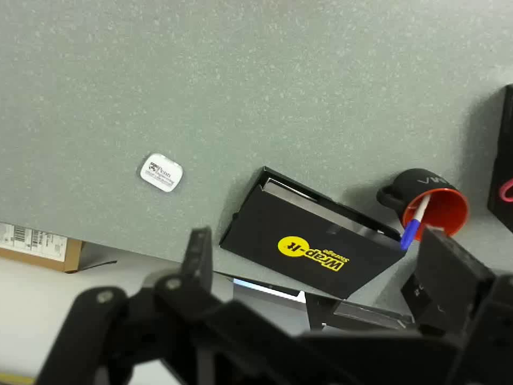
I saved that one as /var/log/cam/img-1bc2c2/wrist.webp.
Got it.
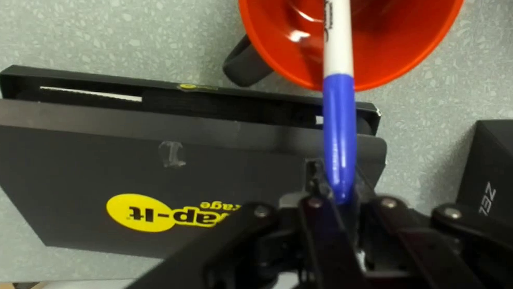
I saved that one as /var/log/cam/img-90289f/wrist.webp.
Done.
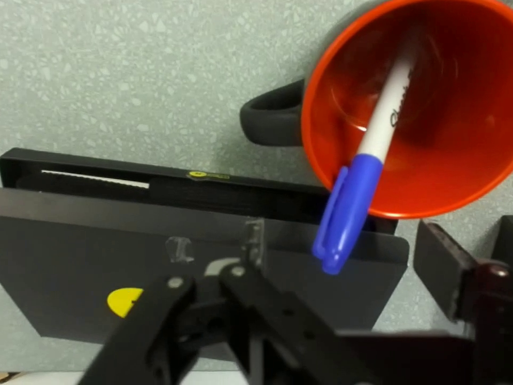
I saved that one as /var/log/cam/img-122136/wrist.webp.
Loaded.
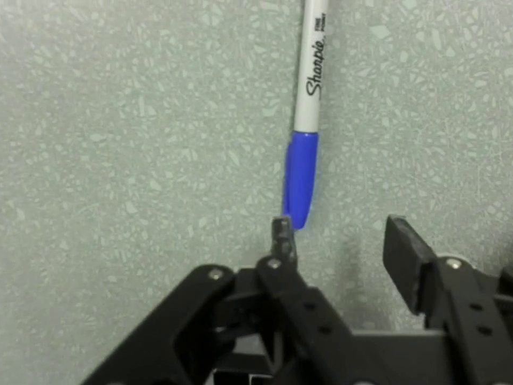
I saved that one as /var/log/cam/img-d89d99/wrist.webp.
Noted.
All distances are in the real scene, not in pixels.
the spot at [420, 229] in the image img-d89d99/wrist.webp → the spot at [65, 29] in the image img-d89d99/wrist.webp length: 21.8 cm.
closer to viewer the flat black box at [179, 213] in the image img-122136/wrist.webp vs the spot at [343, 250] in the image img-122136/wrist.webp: The spot at [343, 250] in the image img-122136/wrist.webp.
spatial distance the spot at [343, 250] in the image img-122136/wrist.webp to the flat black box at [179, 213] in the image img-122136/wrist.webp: 10.4 cm.
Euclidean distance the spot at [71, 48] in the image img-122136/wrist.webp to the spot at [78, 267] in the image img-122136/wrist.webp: 13.2 cm.
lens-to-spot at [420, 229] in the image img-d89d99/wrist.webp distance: 20.7 cm.
